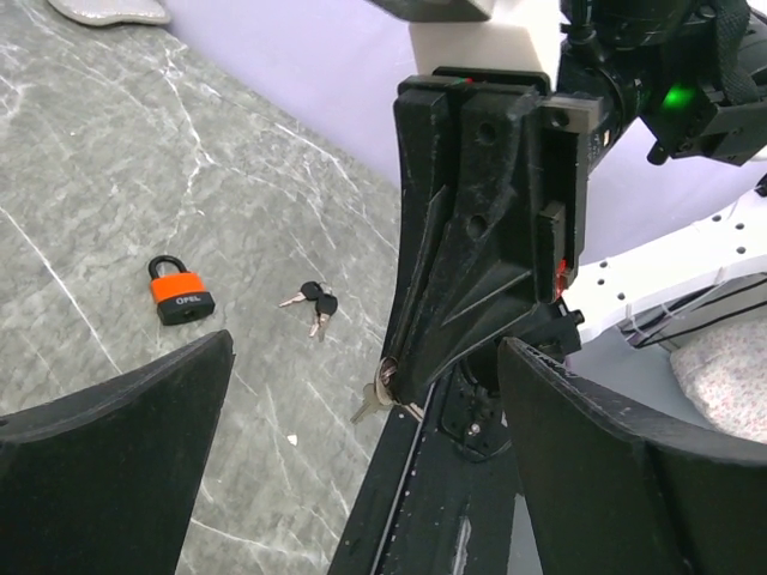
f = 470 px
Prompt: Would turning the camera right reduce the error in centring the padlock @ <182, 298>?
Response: no

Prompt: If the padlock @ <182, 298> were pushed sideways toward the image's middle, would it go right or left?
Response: right

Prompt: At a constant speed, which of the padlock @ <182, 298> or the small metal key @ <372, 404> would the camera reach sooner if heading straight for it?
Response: the small metal key

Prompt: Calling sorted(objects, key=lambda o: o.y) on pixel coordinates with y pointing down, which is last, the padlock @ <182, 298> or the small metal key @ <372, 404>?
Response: the small metal key

